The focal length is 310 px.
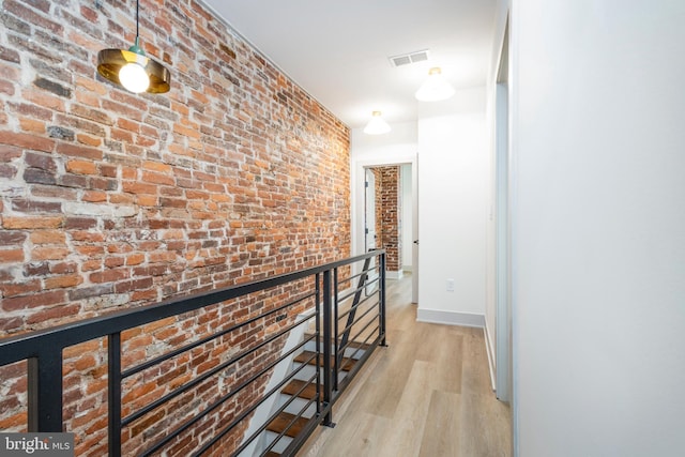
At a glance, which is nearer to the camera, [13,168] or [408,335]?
[13,168]

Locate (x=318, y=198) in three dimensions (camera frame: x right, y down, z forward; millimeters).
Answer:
(-302, -375, 3840)

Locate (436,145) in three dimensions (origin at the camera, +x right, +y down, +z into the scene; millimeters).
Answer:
(1111, -990, 3635)

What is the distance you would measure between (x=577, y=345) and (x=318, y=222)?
3379 mm

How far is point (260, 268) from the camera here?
272 centimetres

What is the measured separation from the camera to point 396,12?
221 centimetres

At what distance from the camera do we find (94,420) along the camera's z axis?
1.50 m

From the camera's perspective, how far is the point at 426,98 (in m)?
2.84

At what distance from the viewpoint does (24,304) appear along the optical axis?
49.4 inches

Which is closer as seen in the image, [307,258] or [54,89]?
[54,89]

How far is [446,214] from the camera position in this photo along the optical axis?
143 inches

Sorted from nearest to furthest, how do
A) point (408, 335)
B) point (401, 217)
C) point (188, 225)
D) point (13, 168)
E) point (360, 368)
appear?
point (13, 168) → point (188, 225) → point (360, 368) → point (408, 335) → point (401, 217)

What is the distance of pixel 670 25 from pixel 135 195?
200 cm

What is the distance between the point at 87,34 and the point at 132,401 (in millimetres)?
1885

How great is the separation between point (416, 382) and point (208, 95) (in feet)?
8.38

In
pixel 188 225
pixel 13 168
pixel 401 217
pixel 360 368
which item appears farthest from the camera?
pixel 401 217

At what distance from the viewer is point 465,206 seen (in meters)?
3.53

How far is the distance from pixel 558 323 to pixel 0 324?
1884mm

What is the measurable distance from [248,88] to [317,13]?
2.65ft

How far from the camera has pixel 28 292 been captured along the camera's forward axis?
127 centimetres

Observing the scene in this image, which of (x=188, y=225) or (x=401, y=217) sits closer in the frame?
(x=188, y=225)

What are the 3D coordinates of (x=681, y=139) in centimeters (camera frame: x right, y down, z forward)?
(32, -8, 29)

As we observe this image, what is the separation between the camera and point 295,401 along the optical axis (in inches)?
108
